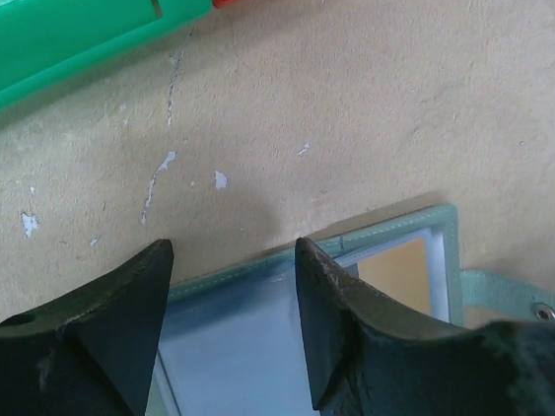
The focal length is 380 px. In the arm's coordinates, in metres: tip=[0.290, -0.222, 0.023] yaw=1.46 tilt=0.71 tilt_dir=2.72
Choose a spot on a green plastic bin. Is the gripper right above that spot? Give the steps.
Green plastic bin: at (28, 14)
Going straight down, the gripper lands at: (226, 239)
Error right in the picture: about -0.056 m
Error up in the picture: about 0.072 m
Picture right, in the arm's axes = (cos(yaw), sin(yaw)) = (cos(1.46), sin(1.46)) = (0.111, 0.994)
Picture up, in the arm's axes = (-sin(yaw), cos(yaw)) = (-0.994, 0.111)
Move = error right * picture right + error up * picture up = -0.056 * (0.111, 0.994) + 0.072 * (-0.994, 0.111) = (-0.078, -0.048) m
Target = tip + move = (0.290, -0.222) + (-0.078, -0.048) = (0.212, -0.270) m
Distance to move = sqrt((-0.078)^2 + (-0.048)^2) = 0.092 m
Lined up (within 0.02 m)? 0.092 >= 0.02, so no
